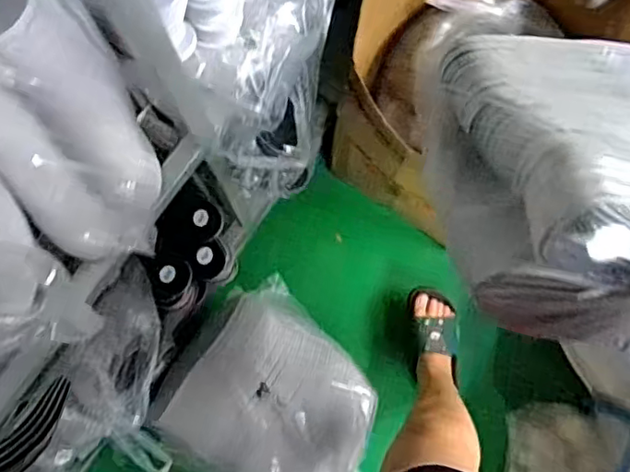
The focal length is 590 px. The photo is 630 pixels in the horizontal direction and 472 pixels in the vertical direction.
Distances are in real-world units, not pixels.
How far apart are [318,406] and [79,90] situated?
24.40 inches

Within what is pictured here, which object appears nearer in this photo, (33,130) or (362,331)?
(33,130)

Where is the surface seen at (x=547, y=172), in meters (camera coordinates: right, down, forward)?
(0.152, -0.043, 0.383)

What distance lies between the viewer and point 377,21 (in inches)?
40.18

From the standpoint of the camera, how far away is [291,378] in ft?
3.06

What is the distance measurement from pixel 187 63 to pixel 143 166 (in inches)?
4.48

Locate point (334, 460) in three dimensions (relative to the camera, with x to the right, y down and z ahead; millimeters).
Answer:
(28, 328, 914)

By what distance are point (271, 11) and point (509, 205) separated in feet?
1.09

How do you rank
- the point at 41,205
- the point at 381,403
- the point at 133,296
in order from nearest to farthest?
1. the point at 41,205
2. the point at 133,296
3. the point at 381,403

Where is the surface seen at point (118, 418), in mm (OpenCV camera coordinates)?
(-280, 255, 860)

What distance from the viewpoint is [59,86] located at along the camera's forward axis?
462 millimetres

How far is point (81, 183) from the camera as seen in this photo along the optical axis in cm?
53.3

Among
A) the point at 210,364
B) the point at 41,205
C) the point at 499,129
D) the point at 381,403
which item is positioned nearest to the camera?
the point at 499,129

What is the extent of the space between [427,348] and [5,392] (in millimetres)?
729

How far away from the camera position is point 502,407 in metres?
1.21

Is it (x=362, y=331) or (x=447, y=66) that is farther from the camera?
(x=362, y=331)

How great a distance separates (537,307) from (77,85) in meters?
0.40

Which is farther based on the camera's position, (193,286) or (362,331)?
(362,331)

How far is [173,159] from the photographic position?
0.64 m

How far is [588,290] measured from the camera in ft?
1.29

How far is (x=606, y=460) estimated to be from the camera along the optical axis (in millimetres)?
1112

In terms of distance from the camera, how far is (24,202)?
498 millimetres

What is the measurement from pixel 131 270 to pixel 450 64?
526 millimetres
